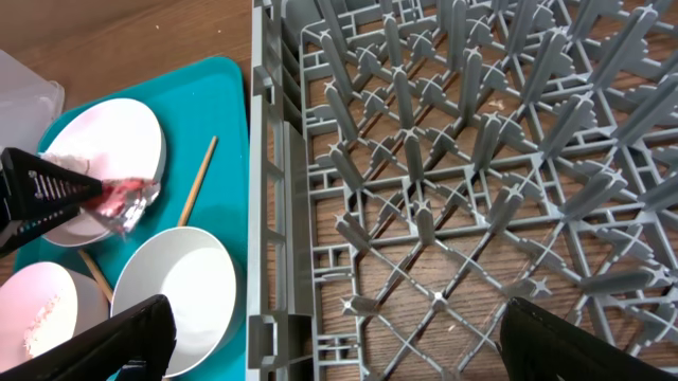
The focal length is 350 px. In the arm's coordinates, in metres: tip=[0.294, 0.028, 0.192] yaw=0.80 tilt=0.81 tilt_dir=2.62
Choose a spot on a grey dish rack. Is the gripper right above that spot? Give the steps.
Grey dish rack: at (554, 139)
Going straight down, the gripper lands at: (399, 315)
Error right in the picture ≈ 0.122 m
Error up in the picture ≈ 0.120 m
Picture right, in the arm's axes = (cos(yaw), sin(yaw)) = (cos(0.80), sin(0.80)) = (0.697, 0.717)
Picture up, in the arm's axes = (-sin(yaw), cos(yaw)) = (-0.717, 0.697)
Move = error right · picture right + error up · picture up = 0.122 · (0.697, 0.717) + 0.120 · (-0.717, 0.697) = (-0.001, 0.171) m
Goal = tip + move = (0.294, 0.028) + (-0.001, 0.171) = (0.293, 0.199) m
Length of the move = √((-0.001)² + 0.171²) = 0.171 m
Lined up (within 0.02 m)? 0.171 ≥ 0.02, so no
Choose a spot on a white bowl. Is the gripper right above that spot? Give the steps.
White bowl: at (180, 266)
Going straight down, the gripper lands at: (399, 315)
Error right in the picture ≈ -0.209 m
Error up in the picture ≈ 0.042 m
Picture right, in the arm's axes = (cos(yaw), sin(yaw)) = (cos(0.80), sin(0.80)) = (0.697, 0.717)
Picture up, in the arm's axes = (-sin(yaw), cos(yaw)) = (-0.717, 0.697)
Move = error right · picture right + error up · picture up = -0.209 · (0.697, 0.717) + 0.042 · (-0.717, 0.697) = (-0.176, -0.121) m
Goal = tip + move = (0.294, 0.028) + (-0.176, -0.121) = (0.118, -0.093) m
Length of the move = √((-0.176)² + (-0.121)²) = 0.214 m
Lined up (within 0.02 m)? 0.214 ≥ 0.02, so no
